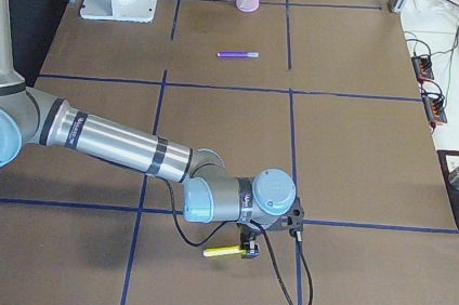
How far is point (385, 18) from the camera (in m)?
1.42
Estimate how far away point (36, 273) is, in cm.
93.6
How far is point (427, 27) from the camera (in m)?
1.55
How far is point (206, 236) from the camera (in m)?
0.98
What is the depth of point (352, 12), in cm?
144.3
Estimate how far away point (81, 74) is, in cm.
127.4
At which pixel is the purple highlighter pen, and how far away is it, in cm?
(220, 54), 132.0 cm
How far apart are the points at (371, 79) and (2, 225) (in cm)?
112.6
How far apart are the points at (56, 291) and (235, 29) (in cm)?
93.6
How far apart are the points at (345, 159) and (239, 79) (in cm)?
39.8
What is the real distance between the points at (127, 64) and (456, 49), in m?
1.19
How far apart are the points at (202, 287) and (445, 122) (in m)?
0.92
